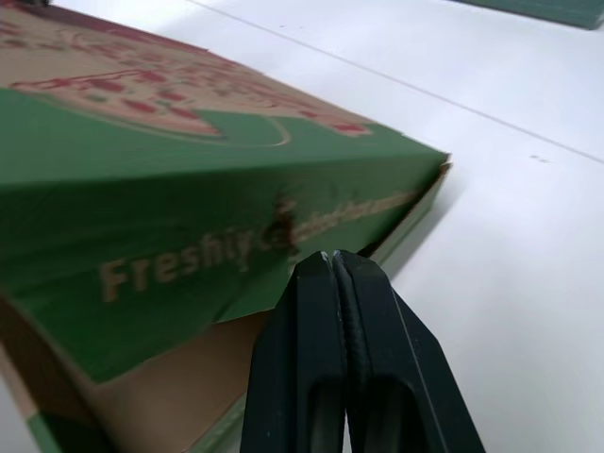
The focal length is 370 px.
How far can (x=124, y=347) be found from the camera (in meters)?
0.08

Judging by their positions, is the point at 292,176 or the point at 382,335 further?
the point at 292,176

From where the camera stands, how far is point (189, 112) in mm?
102

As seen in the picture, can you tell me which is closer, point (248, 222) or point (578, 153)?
point (248, 222)

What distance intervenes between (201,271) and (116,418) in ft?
0.39

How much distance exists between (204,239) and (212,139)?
0.03 metres

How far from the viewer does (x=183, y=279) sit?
0.08m

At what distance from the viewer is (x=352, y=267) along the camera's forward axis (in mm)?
81

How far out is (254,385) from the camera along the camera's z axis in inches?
2.42

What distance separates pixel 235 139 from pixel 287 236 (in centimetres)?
2.9

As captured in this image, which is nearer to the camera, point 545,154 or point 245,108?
point 245,108

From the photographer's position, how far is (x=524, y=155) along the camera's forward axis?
0.26 m

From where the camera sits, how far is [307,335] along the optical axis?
6.3 cm

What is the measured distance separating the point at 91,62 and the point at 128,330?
0.09 meters

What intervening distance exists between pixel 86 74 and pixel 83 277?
74mm

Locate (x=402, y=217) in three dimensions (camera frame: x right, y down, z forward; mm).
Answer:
(52, -6, 191)

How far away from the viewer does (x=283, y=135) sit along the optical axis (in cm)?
11.1

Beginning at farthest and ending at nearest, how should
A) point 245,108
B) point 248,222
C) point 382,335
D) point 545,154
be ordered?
point 545,154 > point 245,108 > point 248,222 > point 382,335

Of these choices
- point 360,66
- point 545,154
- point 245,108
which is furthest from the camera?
point 360,66

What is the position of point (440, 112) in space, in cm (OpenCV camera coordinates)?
(11.1, -9.2, 29.3)

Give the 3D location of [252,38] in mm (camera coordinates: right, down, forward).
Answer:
(-51, -196, 379)

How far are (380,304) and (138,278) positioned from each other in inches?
1.84

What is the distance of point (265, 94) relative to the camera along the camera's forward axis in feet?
0.56
